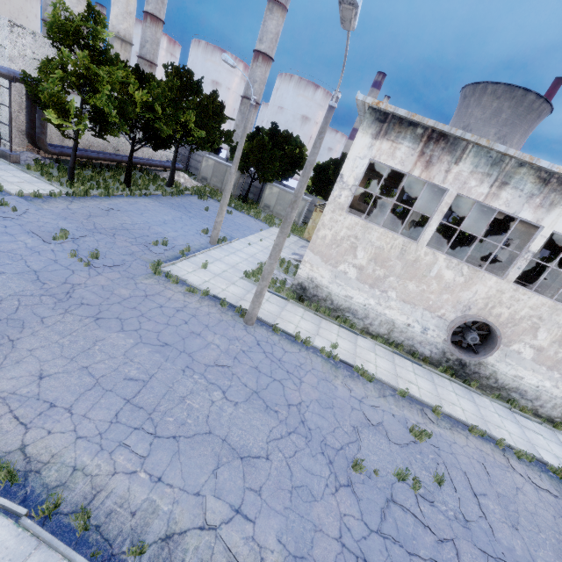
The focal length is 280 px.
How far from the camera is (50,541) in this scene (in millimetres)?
4449

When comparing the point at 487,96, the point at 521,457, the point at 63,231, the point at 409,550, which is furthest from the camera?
the point at 487,96

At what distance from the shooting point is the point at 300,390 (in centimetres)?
967

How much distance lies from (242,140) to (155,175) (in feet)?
60.5

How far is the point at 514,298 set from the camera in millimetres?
12875

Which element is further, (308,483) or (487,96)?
(487,96)

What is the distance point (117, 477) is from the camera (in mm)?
5621

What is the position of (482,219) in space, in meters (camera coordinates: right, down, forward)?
(19.98, -6.05, 27.86)

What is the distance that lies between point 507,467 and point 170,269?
1519cm

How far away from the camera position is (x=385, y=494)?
7395mm

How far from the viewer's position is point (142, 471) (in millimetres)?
5875

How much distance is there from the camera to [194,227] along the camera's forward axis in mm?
20375

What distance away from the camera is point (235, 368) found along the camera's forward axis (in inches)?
373

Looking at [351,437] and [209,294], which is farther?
[209,294]

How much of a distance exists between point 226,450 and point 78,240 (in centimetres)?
1183

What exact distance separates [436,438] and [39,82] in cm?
2677

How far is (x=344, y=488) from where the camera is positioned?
713 cm

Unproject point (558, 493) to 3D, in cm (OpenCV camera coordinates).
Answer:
(968, 742, 979)

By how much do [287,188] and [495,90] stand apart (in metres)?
80.4

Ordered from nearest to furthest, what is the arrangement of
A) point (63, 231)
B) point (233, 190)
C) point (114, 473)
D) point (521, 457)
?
1. point (114, 473)
2. point (521, 457)
3. point (63, 231)
4. point (233, 190)

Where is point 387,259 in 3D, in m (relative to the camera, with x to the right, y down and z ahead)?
(5.29, -1.07, 13.94)

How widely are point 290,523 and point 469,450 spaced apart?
7756mm

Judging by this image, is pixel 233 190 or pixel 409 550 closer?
pixel 409 550
